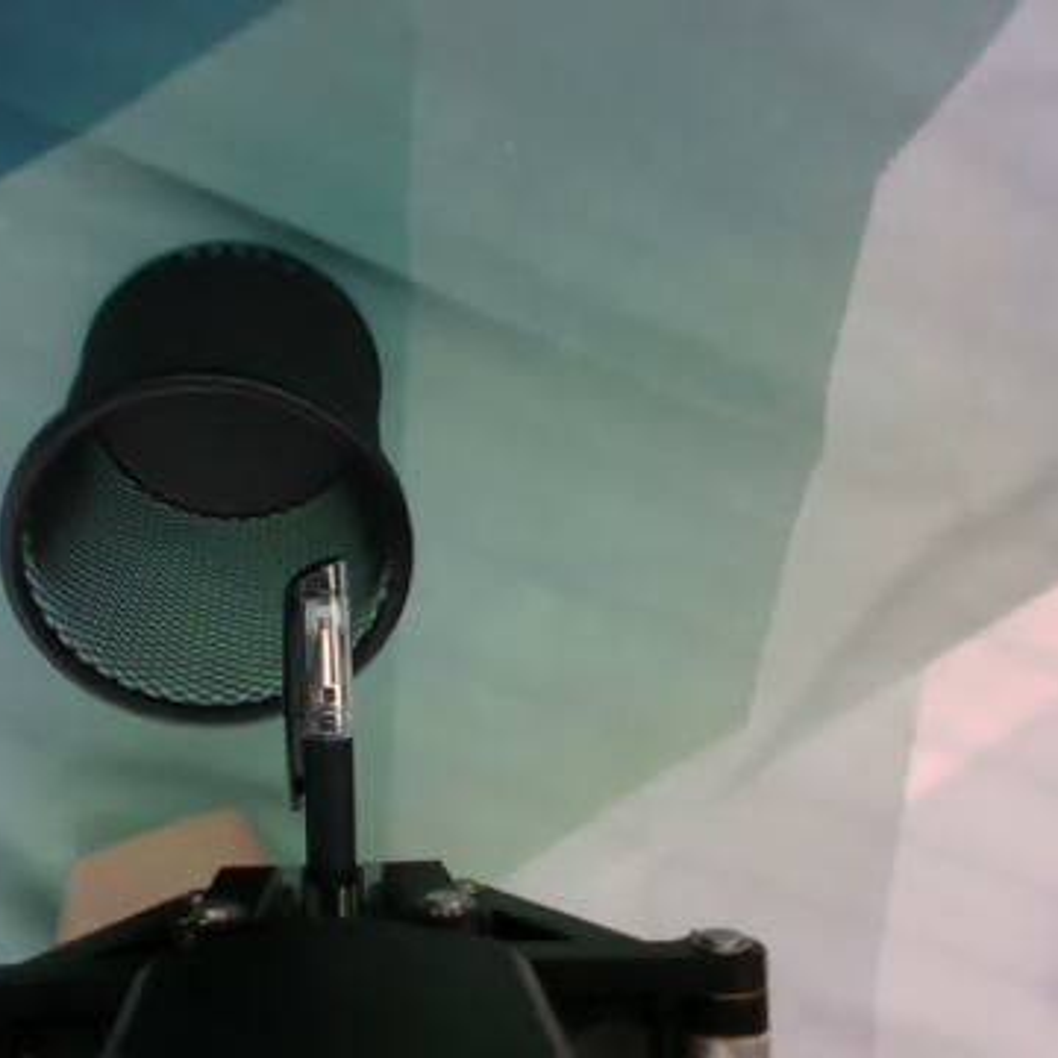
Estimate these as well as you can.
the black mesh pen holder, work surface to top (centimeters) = 10
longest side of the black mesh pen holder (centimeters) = 12
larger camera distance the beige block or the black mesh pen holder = beige block
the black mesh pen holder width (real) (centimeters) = 8
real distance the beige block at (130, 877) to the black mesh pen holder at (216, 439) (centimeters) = 16
